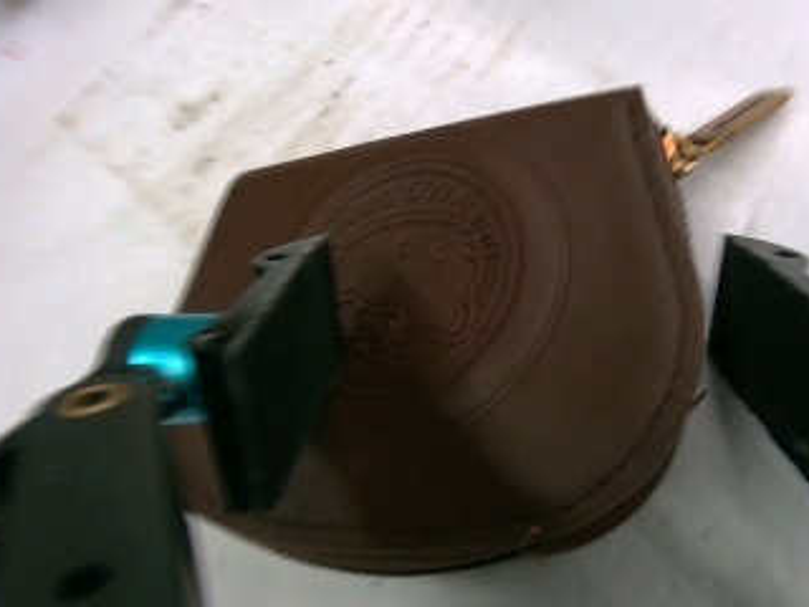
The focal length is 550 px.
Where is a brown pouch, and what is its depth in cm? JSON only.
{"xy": [489, 448], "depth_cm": 8.8}
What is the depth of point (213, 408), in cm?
7.1
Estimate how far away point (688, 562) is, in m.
0.090
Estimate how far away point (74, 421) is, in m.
0.060
